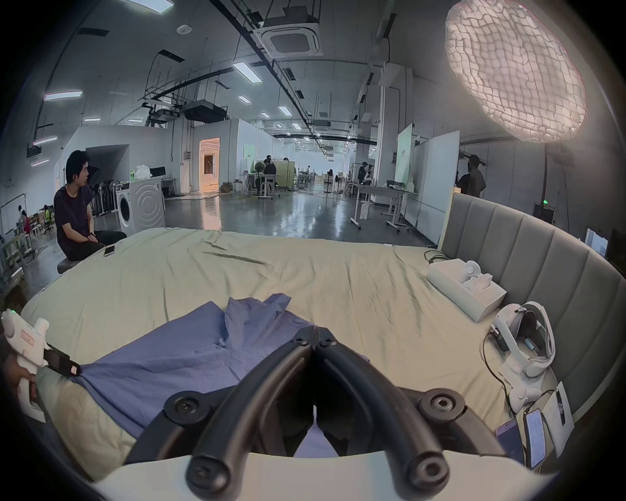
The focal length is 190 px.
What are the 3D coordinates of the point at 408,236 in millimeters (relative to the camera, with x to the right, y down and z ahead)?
(1659, -245, 2943)

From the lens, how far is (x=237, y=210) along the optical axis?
393.5 cm

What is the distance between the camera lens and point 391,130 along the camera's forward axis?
472.5cm

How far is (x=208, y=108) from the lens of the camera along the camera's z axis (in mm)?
4553

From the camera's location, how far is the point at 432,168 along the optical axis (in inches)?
102.66

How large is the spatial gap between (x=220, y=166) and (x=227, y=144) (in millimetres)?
946

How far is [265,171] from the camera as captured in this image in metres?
5.92

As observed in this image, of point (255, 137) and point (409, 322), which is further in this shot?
point (255, 137)

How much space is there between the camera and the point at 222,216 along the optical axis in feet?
11.14

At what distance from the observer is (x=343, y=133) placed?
6.47 metres

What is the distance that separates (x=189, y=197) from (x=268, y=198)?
9.753 ft

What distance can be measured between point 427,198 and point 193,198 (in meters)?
6.62

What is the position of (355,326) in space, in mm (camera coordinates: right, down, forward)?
(103, 182, 420)

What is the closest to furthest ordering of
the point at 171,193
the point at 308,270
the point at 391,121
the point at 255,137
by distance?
1. the point at 308,270
2. the point at 391,121
3. the point at 171,193
4. the point at 255,137

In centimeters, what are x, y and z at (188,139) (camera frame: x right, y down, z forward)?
(-508.6, -457.1, 559.0)

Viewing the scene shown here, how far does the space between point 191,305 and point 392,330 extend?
52.5 centimetres

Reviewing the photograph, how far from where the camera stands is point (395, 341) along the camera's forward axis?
0.37 m

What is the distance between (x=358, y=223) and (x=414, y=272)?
2.54 meters

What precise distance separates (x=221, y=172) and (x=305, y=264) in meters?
7.49

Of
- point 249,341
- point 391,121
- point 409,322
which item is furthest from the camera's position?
point 391,121

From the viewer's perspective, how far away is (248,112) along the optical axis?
6070mm

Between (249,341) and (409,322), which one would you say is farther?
(409,322)

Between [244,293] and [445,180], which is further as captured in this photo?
[445,180]
